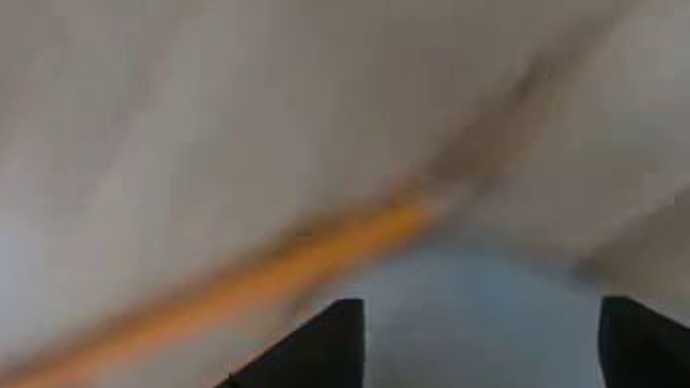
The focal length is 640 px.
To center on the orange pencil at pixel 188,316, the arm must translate left.
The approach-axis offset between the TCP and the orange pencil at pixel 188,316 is 1.4 inches.
